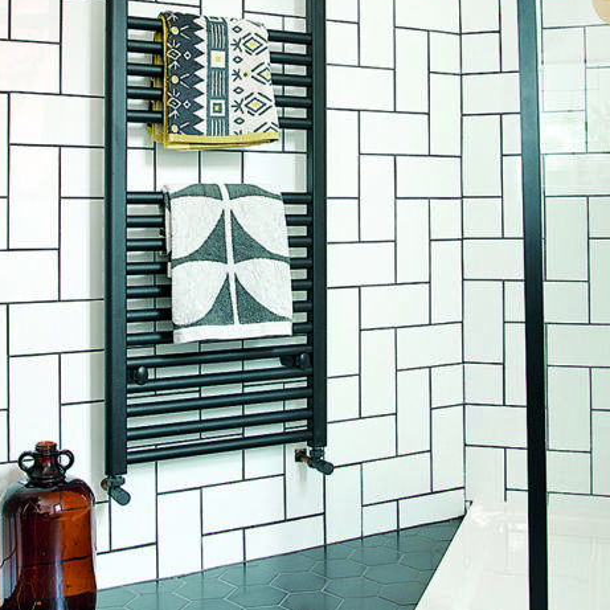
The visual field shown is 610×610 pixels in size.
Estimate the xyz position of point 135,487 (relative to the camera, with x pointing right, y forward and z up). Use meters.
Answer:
(-0.37, 2.19, -0.40)

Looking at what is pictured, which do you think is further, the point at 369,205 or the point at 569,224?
the point at 369,205

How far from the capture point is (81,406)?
2126mm

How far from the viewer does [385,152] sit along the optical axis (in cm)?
252

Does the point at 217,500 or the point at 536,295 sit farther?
the point at 217,500

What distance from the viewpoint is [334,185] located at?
7.99 feet

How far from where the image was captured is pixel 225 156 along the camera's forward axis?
2274 millimetres

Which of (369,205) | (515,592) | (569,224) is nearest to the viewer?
(569,224)

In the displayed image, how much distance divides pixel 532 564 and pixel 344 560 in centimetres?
71

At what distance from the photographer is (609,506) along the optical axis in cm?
170

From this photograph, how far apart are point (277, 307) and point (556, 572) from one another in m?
0.81

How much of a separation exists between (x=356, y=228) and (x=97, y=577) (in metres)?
1.03

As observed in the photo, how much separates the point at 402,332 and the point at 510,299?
31 cm

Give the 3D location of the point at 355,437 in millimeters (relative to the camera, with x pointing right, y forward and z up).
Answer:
(126, 2500, -332)

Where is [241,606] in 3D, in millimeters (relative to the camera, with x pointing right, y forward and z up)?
(-132, 2070, -627)

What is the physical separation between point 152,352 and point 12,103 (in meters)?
0.60

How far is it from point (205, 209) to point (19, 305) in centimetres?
44

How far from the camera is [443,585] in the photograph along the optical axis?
2128 mm

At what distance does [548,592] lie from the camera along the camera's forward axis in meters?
1.73

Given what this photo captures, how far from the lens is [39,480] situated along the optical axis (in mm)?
1924

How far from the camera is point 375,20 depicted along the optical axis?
2.49 metres

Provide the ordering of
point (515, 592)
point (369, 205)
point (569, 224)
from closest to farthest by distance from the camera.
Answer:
point (569, 224) < point (515, 592) < point (369, 205)

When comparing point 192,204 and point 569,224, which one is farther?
point 192,204
